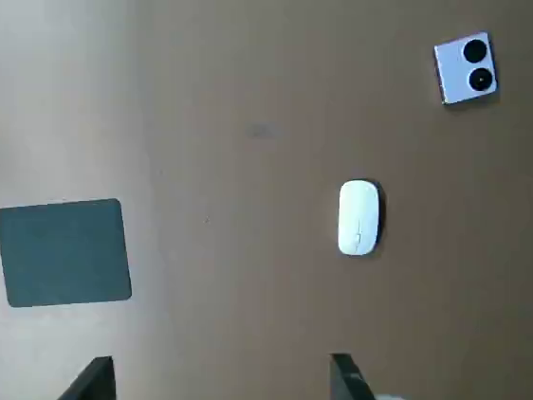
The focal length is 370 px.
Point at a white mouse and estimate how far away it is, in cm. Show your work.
Location: (359, 194)
Edges: (357, 255), (360, 180)
Apparent size = sqrt((360 - 357)^2 + (255 - 180)^2) = 75 px
Actual size: about 11.2 cm
Distance from the camera = focal length * actual size / apparent size = 370 * 11.2 / 75 = 55.3 cm
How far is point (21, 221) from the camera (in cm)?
58.4
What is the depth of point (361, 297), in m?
0.575
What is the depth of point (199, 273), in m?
0.582
